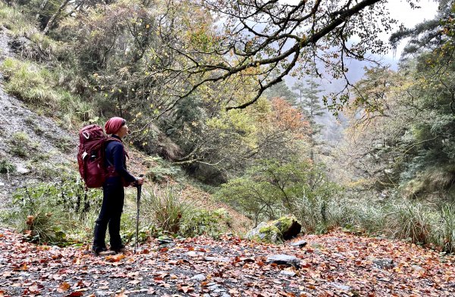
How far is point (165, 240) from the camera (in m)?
4.750
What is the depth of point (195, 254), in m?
3.920
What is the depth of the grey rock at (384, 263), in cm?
518.0
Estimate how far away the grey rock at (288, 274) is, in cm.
359.7
